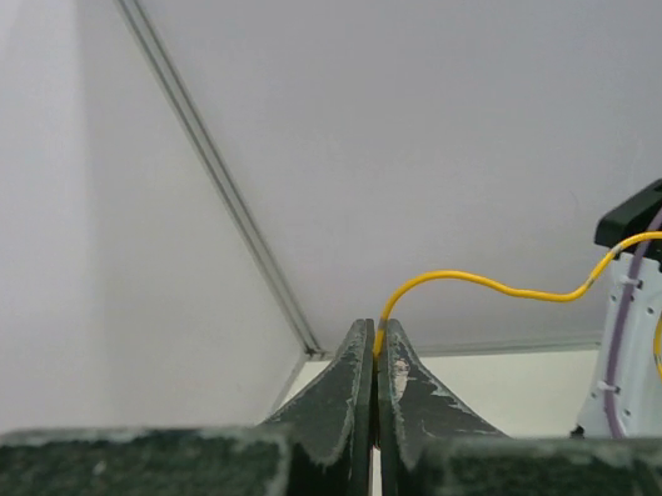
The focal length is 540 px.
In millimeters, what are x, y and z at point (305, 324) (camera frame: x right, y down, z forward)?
(-53, 169, 1205)

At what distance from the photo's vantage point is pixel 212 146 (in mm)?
1037

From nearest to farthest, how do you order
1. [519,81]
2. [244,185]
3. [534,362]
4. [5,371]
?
[5,371] → [519,81] → [534,362] → [244,185]

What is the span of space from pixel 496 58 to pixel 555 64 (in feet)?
0.27

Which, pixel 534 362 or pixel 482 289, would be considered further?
pixel 482 289

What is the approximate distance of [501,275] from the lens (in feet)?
3.13

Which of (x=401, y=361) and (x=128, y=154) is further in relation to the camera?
(x=128, y=154)

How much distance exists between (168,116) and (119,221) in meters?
0.23

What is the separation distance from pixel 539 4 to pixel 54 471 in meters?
0.81

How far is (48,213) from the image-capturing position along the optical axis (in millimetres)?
775

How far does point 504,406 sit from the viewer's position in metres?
0.84

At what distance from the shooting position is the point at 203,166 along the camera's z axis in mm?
1039

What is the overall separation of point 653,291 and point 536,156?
1.460 feet

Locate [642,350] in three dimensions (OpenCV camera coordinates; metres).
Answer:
(0.259, 0.085, 0.424)

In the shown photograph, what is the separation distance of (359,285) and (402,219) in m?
0.19

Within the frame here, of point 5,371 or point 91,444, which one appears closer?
point 91,444

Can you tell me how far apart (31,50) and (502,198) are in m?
0.72

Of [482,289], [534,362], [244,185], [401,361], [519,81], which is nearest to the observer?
[401,361]

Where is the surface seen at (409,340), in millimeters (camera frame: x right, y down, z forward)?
(167, 195, 1122)

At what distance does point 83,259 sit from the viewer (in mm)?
808

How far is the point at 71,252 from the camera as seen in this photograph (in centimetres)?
79.5

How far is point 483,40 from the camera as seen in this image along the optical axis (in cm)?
75.6

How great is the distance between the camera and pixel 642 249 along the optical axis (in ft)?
1.37
